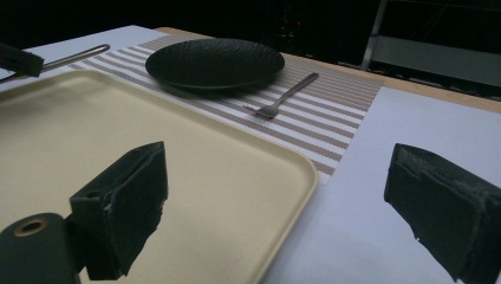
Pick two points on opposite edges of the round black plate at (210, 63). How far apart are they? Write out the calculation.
True size ~ 20.4 cm
Edges: (145, 67), (283, 60)
Size in pixels = sqrt((283 - 145)**2 + (67 - 60)**2) = 138 px
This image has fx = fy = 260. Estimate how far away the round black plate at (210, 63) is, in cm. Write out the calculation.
Distance = focal length * true size / size in pixels = 260 * 20.4 / 138 = 38.4 cm
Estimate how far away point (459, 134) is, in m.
0.29
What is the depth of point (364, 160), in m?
0.25
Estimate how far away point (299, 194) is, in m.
0.21
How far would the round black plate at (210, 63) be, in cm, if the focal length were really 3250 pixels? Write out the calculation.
Distance = focal length * true size / size in pixels = 3250 * 20.4 / 138 = 480.4 cm
